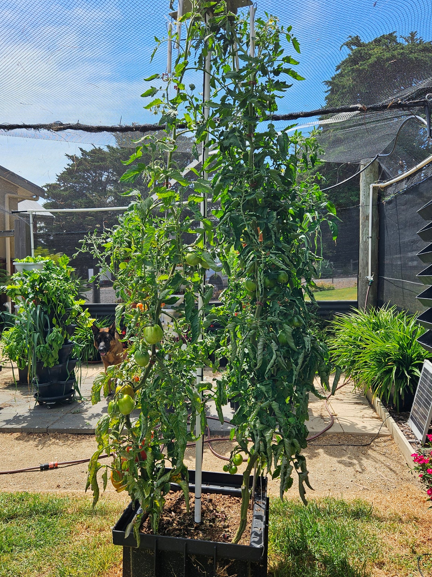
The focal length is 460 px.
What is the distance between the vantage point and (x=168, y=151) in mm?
1447

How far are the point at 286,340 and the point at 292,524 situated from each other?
3.57 feet

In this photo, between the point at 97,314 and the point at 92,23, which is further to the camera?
the point at 97,314

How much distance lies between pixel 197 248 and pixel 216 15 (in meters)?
0.82

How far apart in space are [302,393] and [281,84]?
1035 mm

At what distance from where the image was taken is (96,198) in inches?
282

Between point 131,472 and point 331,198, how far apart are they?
7.12 m

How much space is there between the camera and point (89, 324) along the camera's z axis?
13.5ft

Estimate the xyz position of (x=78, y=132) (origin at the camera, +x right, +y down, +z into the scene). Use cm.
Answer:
(-123, -139, 409)

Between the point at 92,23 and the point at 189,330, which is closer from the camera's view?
the point at 189,330

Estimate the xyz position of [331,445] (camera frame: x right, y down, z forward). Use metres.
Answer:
(0.83, 1.12, 3.26)

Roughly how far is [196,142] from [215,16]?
0.44m

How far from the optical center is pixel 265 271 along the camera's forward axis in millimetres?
1523

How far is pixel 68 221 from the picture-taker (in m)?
7.26

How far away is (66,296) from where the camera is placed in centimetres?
403

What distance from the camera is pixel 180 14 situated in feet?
5.16

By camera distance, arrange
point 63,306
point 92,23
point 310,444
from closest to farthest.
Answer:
point 92,23 < point 310,444 < point 63,306

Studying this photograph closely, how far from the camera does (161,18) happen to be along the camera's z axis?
108 inches

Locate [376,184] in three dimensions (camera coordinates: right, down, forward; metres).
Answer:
(1.88, -1.22, 5.36)

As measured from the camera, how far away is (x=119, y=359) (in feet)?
15.0

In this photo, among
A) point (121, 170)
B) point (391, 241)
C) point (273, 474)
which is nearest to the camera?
point (273, 474)

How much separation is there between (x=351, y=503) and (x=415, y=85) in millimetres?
2714

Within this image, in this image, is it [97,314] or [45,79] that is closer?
[45,79]
